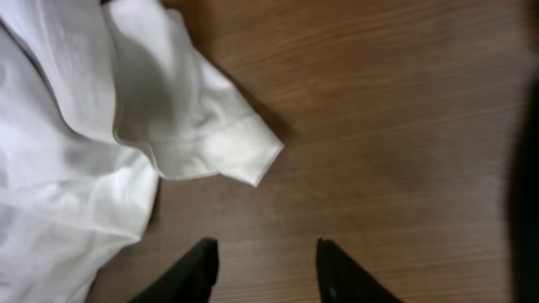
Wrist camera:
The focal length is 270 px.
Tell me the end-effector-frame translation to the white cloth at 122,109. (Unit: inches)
2.9in to the left, 1.3in up, 2.5in forward
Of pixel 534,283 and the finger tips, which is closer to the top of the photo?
the finger tips
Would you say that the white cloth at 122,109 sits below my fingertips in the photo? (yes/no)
no
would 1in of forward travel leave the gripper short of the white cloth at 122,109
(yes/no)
yes
